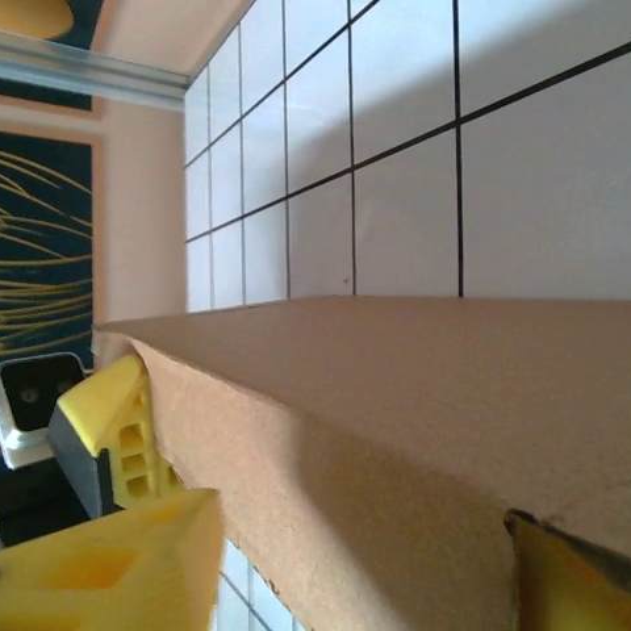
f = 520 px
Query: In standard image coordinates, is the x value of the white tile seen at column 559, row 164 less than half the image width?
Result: no
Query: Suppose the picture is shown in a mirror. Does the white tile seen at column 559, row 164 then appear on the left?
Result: yes
